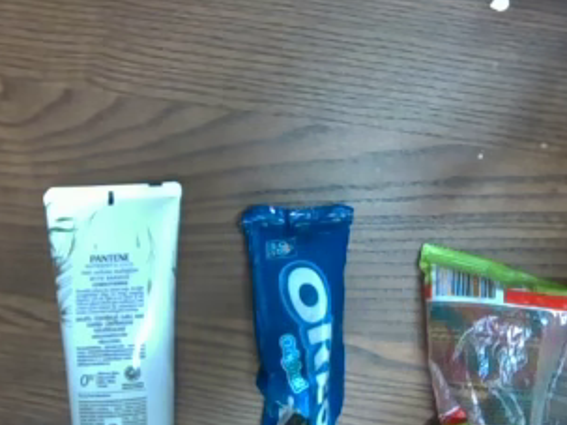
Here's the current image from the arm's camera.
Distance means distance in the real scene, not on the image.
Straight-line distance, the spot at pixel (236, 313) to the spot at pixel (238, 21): seventeen centimetres.
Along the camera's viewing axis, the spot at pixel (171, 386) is thirty-four centimetres out.
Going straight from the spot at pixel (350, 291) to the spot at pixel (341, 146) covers eight centimetres.
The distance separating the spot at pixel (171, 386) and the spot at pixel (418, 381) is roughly fourteen centimetres.
